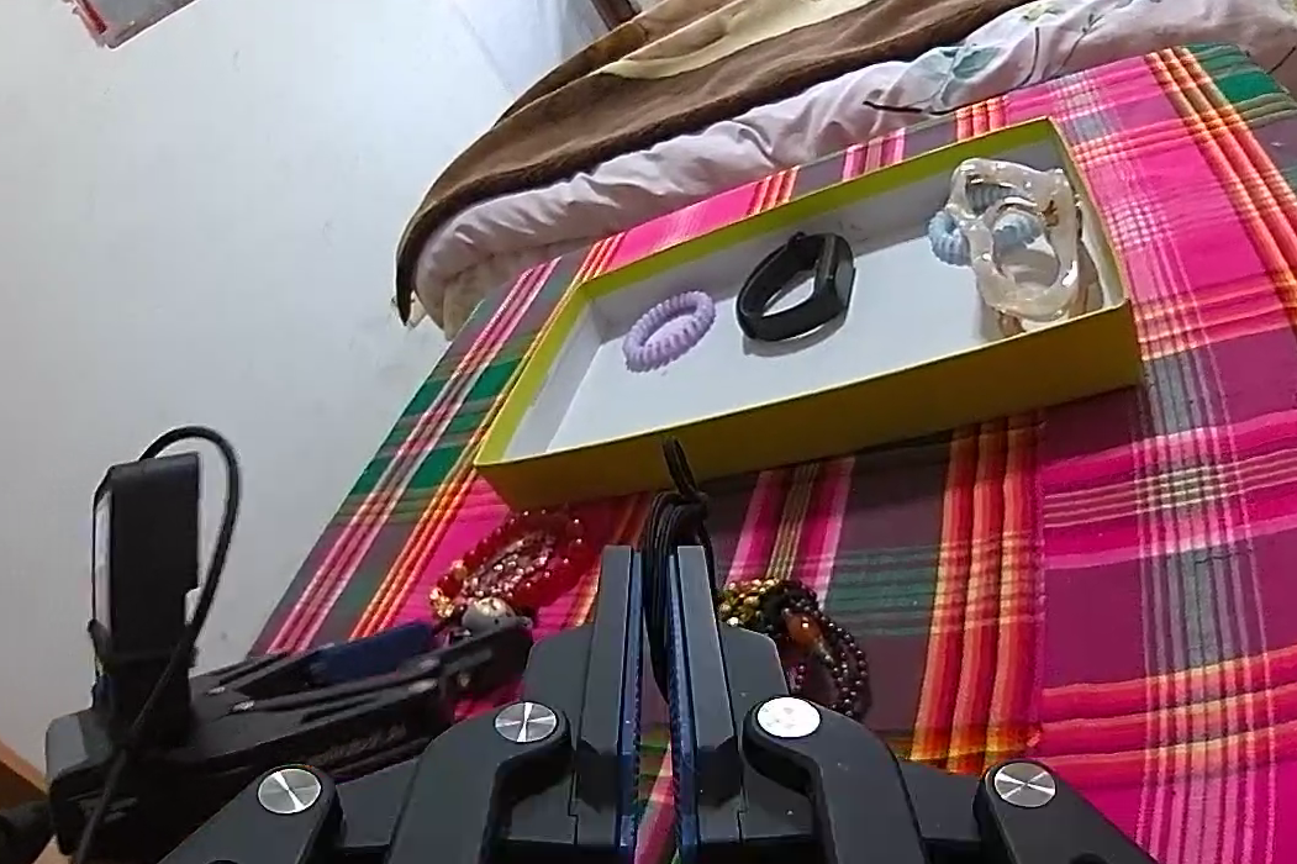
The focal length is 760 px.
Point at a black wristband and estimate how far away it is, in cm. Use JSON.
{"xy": [838, 272], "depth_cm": 33.2}
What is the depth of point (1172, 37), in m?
0.49
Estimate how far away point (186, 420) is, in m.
1.28
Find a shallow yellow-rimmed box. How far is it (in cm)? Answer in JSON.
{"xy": [975, 372], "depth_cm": 22.6}
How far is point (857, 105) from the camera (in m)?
0.69
